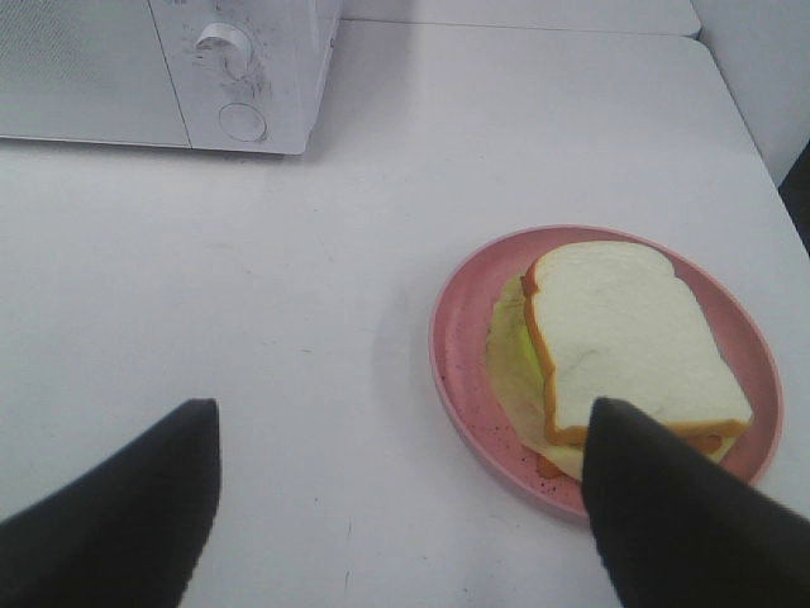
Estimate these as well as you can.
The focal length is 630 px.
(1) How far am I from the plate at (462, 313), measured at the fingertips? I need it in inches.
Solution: 12.1
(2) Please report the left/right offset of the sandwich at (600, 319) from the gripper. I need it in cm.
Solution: right by 12.0
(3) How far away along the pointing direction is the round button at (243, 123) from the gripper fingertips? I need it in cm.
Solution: 40.6
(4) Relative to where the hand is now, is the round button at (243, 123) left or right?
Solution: left
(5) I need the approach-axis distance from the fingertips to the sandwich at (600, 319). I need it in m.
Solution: 0.234
